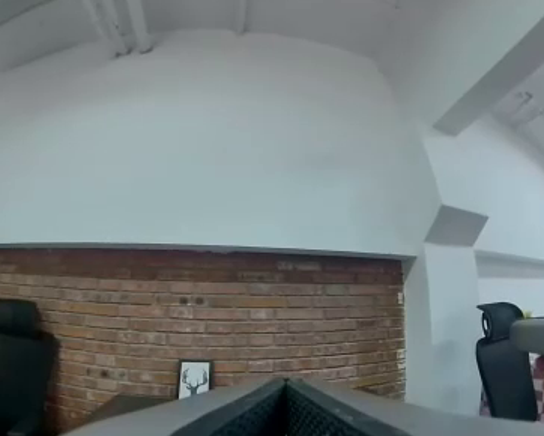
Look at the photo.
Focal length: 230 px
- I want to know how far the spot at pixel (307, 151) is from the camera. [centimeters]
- Roughly 113.5 centimeters from the viewpoint.
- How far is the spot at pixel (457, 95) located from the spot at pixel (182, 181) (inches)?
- I'd say 55.5 inches.
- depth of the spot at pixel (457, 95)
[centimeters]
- Looks like 93.7 centimeters.
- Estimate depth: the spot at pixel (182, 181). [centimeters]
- The camera is 98.1 centimeters from the spot at pixel (182, 181).
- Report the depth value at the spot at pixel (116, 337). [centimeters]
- Roughly 79.8 centimeters from the viewpoint.
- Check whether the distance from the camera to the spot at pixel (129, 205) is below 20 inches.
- No.
